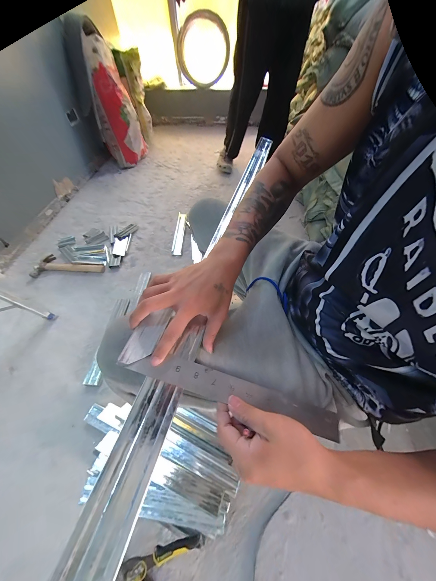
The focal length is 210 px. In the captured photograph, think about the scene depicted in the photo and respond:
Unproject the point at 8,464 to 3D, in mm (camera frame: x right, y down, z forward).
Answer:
(-583, 485, 575)

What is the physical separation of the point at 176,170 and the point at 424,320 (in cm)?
172.2

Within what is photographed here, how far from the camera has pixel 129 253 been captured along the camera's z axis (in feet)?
3.385

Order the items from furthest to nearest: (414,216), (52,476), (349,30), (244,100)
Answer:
(244,100) > (349,30) > (52,476) > (414,216)

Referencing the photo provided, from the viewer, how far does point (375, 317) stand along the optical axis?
220 millimetres

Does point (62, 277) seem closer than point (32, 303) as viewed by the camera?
No

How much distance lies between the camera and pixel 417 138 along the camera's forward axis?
16.2cm

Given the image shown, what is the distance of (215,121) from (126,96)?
89.0cm

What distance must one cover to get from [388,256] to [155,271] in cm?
88.3

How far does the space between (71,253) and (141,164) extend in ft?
3.164

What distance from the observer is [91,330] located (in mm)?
800

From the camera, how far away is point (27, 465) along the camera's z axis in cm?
57.4

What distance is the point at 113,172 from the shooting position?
1445 millimetres

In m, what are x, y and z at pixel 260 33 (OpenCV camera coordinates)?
(0.193, -1.155, 0.929)

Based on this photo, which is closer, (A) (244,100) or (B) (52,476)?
(B) (52,476)

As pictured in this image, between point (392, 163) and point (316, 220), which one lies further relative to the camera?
point (316, 220)

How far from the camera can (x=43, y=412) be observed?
0.637m

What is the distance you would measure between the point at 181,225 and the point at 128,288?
45.7 cm

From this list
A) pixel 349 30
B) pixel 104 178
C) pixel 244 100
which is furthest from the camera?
pixel 104 178

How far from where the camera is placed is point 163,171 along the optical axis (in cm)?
146.9

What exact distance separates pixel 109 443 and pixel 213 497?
287 mm

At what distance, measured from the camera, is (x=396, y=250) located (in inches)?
7.60

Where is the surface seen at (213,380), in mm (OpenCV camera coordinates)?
(-6, 119, 274)
